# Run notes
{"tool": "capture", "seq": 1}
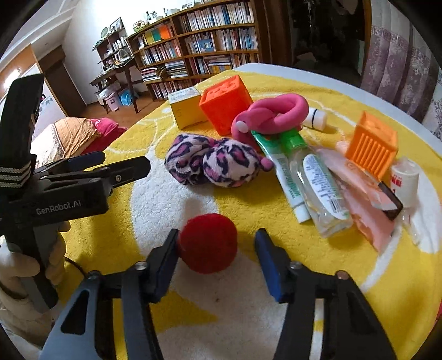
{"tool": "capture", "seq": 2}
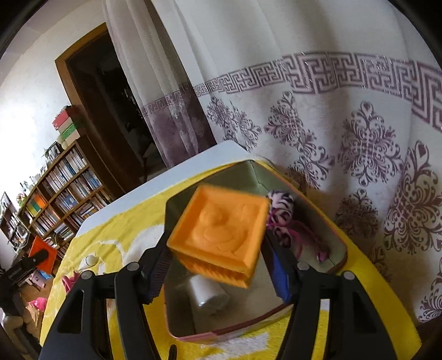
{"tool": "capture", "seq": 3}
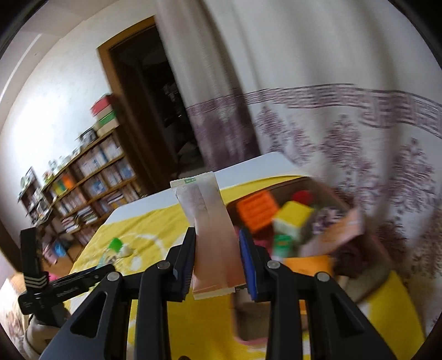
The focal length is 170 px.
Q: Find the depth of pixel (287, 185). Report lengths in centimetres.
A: 30.5cm
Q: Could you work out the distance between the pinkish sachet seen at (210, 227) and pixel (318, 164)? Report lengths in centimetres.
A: 35.5cm
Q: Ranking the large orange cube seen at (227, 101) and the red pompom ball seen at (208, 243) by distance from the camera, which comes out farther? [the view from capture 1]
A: the large orange cube
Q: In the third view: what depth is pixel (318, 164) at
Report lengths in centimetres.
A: 36.0cm
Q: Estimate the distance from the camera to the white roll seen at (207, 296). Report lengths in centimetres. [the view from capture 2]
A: 14.7cm
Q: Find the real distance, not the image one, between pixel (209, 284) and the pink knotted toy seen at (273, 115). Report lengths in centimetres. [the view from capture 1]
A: 14.6cm
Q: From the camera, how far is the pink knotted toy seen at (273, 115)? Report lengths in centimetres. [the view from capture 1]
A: 13.4cm
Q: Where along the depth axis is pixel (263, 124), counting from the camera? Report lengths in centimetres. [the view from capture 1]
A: 13.4cm
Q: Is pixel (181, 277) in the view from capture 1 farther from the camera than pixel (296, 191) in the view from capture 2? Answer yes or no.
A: no
